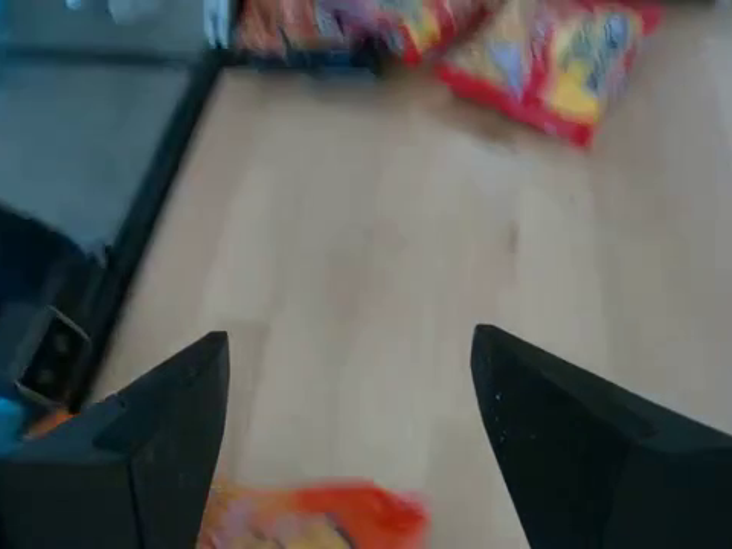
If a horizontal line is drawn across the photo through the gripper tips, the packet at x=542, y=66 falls above it.
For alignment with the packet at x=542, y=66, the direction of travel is right.
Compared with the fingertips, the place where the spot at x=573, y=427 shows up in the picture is lower.
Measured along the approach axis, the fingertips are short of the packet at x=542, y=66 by 27.9 cm.
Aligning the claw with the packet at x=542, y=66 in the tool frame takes 15.9 cm to the right and 7.1 cm up.
